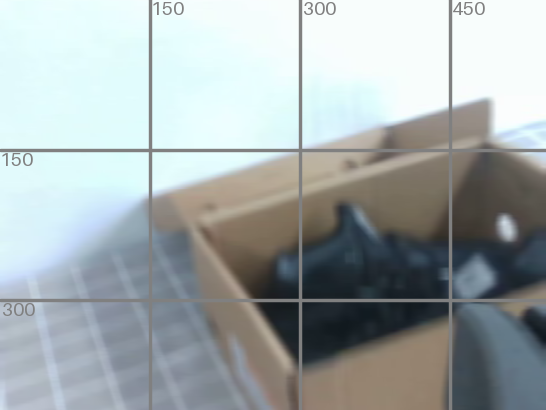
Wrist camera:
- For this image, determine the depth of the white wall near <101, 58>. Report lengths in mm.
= 733
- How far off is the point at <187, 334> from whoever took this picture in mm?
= 689
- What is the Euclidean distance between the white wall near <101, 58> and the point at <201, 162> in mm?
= 175
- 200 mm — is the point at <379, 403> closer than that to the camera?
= No
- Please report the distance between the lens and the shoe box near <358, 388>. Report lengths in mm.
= 483
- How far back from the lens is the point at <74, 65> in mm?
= 725
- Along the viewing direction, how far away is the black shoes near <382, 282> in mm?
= 608
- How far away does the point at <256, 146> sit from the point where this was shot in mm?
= 859
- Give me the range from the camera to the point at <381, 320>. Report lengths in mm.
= 573
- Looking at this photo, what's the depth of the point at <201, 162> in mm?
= 841
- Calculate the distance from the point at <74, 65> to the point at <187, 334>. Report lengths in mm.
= 297
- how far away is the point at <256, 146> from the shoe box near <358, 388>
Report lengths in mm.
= 431
